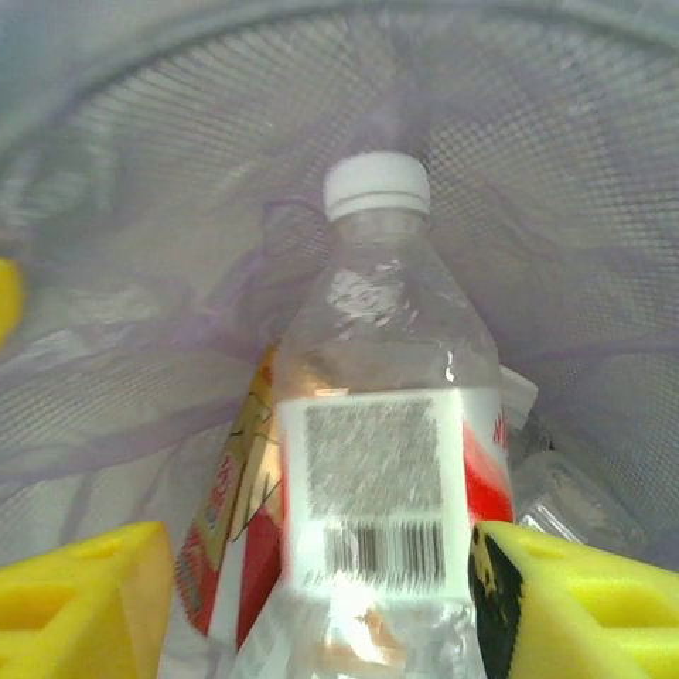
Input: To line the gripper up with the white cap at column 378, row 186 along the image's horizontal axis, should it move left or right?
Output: right
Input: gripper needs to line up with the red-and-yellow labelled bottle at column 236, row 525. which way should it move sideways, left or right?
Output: left
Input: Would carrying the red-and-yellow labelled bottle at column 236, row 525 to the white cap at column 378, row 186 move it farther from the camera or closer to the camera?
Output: closer
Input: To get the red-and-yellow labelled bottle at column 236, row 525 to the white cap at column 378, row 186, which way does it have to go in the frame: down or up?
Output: up
